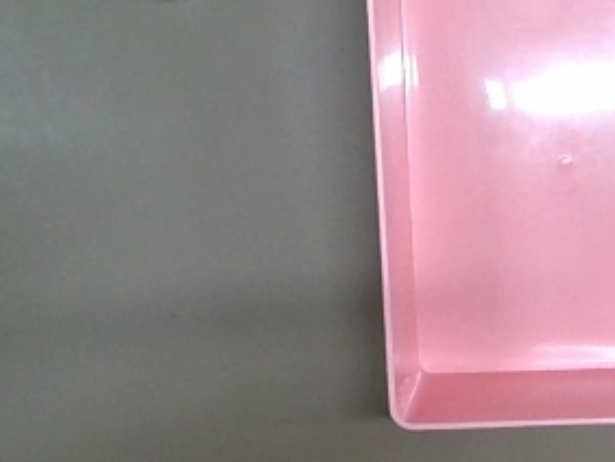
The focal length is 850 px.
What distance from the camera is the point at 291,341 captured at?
2.079 feet

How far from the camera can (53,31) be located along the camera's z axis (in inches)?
25.45

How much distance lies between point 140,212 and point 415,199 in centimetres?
19.9

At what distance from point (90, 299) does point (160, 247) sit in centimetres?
6.8

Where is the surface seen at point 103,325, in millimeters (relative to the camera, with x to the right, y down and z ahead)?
(-149, 73, 663)

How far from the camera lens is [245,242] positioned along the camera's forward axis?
0.633 metres

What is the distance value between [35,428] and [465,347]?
13.32 inches

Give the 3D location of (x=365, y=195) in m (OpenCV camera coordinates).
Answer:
(0.043, -0.025, 0.611)

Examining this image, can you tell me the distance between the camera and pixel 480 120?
589 millimetres

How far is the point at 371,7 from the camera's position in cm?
50.5

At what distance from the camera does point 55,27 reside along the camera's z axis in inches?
25.43

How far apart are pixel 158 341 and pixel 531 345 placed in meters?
0.278

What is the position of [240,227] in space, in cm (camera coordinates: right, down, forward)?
(-4.5, -0.1, 63.3)

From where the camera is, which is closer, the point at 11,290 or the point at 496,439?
the point at 496,439

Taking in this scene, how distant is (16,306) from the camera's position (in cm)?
67.6

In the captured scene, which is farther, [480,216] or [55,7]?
[55,7]

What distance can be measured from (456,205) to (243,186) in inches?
6.02

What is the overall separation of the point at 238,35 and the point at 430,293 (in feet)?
0.726

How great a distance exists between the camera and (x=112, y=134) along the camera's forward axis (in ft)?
2.118

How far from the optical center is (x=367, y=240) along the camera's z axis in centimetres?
61.4
